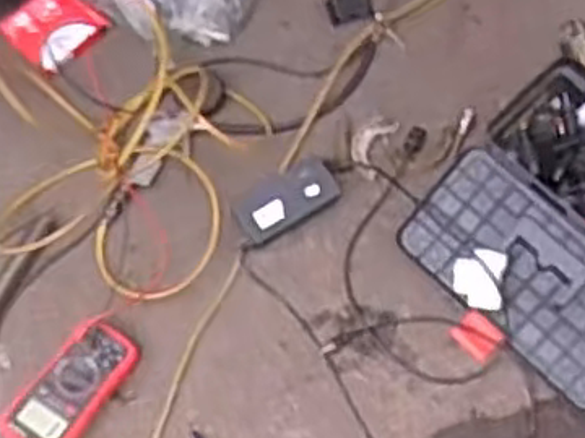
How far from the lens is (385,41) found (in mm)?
1515

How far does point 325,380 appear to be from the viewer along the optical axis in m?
1.353

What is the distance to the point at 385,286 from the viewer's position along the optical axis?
1.402 meters

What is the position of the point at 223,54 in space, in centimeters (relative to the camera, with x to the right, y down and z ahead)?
(-10.1, -24.2, 151.3)

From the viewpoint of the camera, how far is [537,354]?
1350 millimetres

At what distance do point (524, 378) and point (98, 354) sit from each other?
21.92 inches

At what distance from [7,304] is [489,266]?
0.647 meters

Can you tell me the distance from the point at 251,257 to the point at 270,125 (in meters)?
0.201

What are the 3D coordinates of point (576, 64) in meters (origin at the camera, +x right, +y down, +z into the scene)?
(0.391, -0.214, 1.404)

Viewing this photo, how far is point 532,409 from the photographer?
133.5 cm

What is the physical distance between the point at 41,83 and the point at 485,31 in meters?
0.661

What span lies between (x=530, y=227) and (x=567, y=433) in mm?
272

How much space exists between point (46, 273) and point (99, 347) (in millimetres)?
132

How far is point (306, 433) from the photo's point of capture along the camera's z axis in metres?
1.331

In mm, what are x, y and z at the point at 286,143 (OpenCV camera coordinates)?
(-8, -109, 1489)

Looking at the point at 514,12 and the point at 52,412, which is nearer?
the point at 52,412

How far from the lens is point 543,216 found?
4.409 feet

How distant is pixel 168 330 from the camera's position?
1367mm

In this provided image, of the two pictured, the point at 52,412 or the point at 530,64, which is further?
the point at 530,64

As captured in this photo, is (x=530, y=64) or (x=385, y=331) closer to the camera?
(x=385, y=331)

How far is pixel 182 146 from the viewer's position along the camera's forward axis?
1435 millimetres
